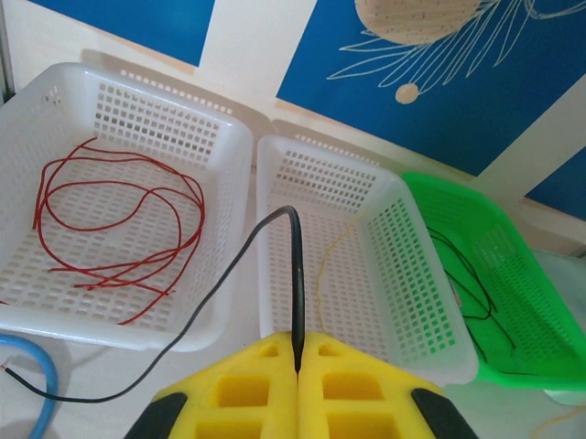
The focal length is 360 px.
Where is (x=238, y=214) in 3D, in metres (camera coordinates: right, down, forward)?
(-0.062, -0.005, 0.408)

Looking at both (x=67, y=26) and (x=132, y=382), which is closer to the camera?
(x=132, y=382)

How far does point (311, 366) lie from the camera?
7.3 cm

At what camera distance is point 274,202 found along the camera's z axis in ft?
1.910

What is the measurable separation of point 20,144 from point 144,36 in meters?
0.228

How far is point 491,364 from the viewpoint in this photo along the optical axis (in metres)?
0.556

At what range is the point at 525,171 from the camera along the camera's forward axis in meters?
0.678

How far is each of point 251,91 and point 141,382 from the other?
427mm

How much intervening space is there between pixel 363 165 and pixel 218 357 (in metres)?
0.364

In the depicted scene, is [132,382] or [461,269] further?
[461,269]

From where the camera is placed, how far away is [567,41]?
507 mm

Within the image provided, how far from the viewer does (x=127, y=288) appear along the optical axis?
0.400 m

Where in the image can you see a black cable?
[295, 257]

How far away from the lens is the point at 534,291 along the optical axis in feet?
1.990

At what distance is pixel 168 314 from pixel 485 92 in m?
0.562

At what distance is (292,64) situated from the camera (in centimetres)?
53.2

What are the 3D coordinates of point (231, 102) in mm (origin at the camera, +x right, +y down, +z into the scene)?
(-100, -186, 576)

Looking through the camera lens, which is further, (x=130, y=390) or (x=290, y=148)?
(x=290, y=148)
